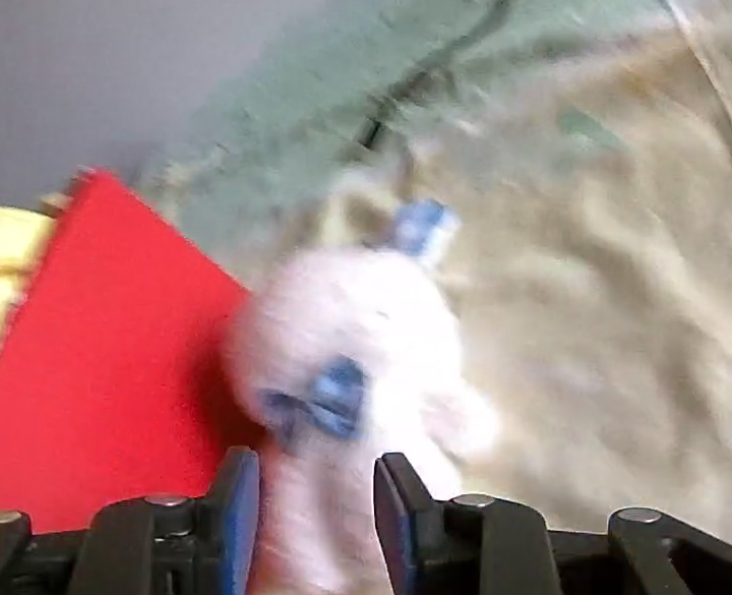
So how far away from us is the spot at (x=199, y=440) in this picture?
About 287 millimeters
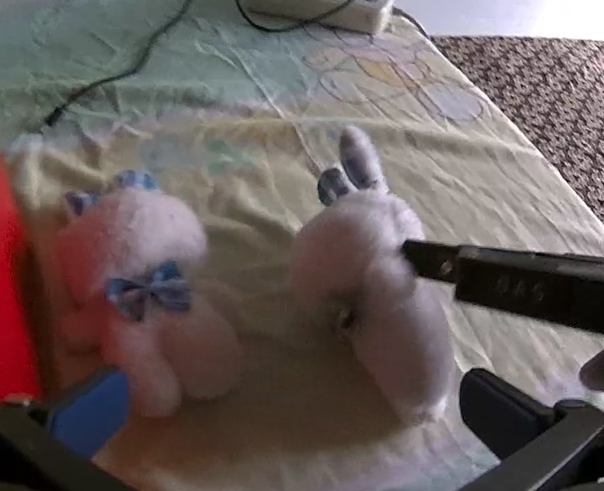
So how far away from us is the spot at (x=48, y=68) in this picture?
About 435 millimeters
